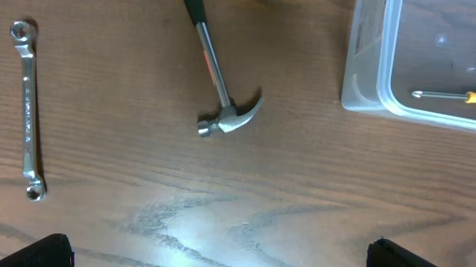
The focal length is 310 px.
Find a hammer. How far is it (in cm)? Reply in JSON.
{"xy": [230, 121], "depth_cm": 27.5}
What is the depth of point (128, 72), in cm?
28.6
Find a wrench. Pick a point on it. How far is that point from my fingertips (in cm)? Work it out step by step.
Where the fingertips would meet: pixel (217, 253), depth ≈ 9.5 cm
Wrench: pixel (24, 34), depth ≈ 28.1 cm
Ahead = object depth − fingertip depth = 28.1 − 9.5 = 18.6 cm
Right of the fingertips ≈ -18.2 cm
Down from the fingertips ≈ -13.9 cm
Distance = √(ahead² + right² + down²) = √(18.6² + (-18.2)² + (-13.9)²) = 29.5 cm
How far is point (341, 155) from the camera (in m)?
0.289
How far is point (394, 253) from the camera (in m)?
0.081
